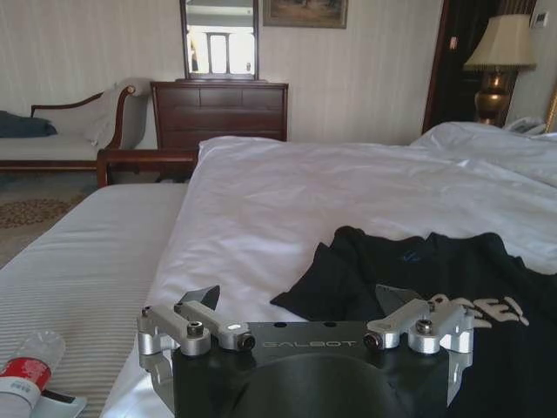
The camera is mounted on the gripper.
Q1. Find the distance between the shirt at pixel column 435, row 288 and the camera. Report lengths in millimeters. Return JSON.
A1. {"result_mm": 502}

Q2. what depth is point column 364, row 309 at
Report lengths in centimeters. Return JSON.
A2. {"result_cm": 42.6}

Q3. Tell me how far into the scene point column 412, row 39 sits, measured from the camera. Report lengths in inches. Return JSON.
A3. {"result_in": 133.2}

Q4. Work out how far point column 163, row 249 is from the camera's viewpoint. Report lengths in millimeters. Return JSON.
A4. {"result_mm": 966}

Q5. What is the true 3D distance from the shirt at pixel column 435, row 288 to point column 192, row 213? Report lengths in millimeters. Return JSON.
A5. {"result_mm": 517}

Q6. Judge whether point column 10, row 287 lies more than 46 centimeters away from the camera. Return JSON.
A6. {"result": true}

